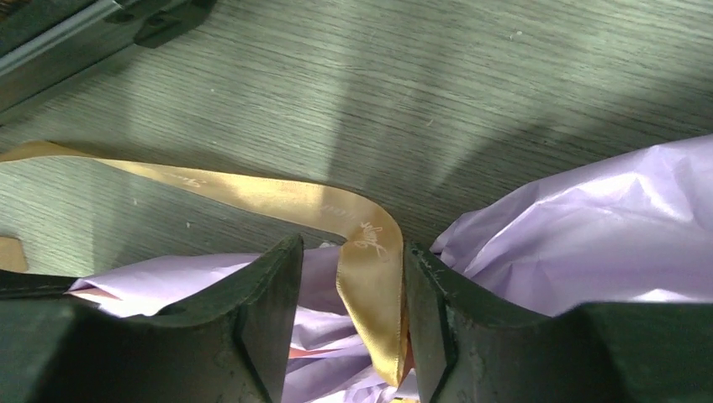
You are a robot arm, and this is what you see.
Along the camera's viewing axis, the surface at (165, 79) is 181 mm out.
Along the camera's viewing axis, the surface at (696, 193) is 131 mm out.
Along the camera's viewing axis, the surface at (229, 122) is 182 mm out.
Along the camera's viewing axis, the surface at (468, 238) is 148 mm out.
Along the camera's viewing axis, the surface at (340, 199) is 183 mm out.
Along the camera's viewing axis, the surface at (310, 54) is 164 mm out.
